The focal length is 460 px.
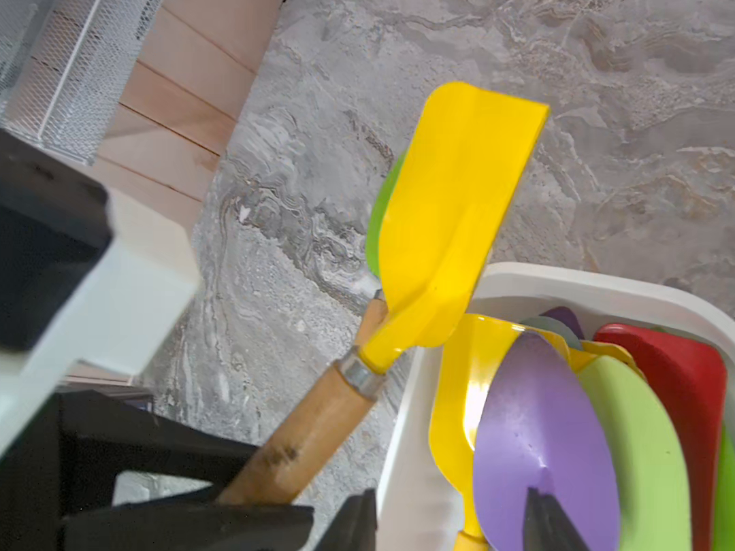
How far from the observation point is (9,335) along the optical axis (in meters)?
0.10

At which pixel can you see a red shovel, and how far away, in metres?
(674,394), 0.184 metres

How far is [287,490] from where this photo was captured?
7.06 inches

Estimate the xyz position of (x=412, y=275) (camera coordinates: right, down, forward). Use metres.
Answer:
(0.018, 0.000, 0.165)

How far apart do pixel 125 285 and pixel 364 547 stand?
66 mm

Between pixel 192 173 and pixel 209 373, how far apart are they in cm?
29.8

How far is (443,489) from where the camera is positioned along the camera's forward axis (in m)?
0.26

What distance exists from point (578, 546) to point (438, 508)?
202 mm

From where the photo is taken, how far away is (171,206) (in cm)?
67.9

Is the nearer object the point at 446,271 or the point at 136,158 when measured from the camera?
the point at 446,271

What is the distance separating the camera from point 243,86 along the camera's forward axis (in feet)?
2.25

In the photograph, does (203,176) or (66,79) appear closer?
(66,79)

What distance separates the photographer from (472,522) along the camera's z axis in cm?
21.9

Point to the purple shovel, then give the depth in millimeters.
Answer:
(540,443), 176 millimeters

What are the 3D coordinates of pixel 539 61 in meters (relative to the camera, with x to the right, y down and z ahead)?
(0.128, -0.148, 0.315)

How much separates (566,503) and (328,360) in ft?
0.80

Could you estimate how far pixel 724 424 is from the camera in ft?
0.57

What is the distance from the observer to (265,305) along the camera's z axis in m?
0.47

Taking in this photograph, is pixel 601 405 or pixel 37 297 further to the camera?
pixel 601 405
